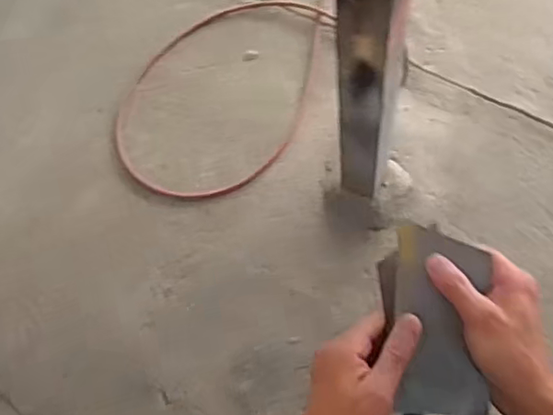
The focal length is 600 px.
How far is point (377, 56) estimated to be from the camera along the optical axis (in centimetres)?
99.0

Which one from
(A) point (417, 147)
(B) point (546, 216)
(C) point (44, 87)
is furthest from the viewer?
(C) point (44, 87)

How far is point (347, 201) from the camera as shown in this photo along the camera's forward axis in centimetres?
153.7

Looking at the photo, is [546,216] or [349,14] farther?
[546,216]

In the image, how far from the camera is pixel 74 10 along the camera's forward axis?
1939mm

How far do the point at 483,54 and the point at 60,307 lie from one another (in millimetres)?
1386

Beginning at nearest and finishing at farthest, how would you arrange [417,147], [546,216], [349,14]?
[349,14] < [546,216] < [417,147]

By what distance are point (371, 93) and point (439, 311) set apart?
2.387ft

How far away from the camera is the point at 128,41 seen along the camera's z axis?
1.88m

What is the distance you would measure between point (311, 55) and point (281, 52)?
93mm

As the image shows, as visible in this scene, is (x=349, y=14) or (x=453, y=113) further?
(x=453, y=113)

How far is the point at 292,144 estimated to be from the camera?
1675mm

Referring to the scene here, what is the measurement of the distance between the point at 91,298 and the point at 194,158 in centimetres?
45.6

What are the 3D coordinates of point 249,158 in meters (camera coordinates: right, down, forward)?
(-0.071, -0.136, 1.677)

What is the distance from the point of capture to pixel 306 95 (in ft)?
5.71

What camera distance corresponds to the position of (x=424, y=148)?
1653mm

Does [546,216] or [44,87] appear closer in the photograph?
[546,216]

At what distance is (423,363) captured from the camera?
0.44 m

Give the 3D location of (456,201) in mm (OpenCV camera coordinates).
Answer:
(484, -15, 1564)

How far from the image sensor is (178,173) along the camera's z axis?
168.6 centimetres

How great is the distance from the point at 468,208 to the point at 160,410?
92.6cm

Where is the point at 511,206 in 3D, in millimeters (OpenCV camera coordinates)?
(619, -2, 1520)

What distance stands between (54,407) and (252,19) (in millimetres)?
1176
